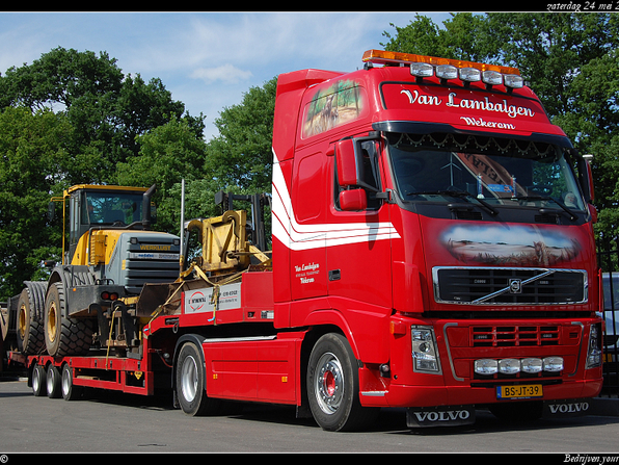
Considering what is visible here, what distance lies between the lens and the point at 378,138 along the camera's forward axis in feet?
28.5

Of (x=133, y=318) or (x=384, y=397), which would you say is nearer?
(x=384, y=397)

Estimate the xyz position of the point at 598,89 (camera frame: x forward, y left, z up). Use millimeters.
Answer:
(30874, -11178, 5499)

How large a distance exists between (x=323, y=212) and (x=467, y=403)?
107 inches

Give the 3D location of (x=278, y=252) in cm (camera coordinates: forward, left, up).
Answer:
(1033, 40, -26)

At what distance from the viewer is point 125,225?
16995 mm

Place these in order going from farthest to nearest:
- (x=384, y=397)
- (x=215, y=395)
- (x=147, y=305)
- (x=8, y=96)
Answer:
(x=8, y=96) → (x=147, y=305) → (x=215, y=395) → (x=384, y=397)

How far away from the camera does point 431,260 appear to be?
8236 mm

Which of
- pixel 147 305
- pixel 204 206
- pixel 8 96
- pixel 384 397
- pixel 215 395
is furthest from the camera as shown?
pixel 8 96

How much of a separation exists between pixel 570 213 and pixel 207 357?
220 inches

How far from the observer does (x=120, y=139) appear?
169 feet

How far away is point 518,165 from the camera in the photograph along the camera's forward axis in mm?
9120

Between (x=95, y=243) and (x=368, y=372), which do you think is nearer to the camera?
(x=368, y=372)

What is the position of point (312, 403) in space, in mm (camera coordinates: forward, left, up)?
(9383, -30, -2001)

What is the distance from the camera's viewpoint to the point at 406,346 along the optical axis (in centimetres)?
817

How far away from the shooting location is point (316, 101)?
1010 centimetres

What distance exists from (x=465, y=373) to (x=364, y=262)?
1.59m

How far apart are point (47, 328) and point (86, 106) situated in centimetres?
3629

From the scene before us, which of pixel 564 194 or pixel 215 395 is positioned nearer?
pixel 564 194

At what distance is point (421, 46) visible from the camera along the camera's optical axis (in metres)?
34.4

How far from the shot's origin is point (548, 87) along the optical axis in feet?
108

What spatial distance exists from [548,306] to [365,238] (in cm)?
215

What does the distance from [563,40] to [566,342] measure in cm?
2747
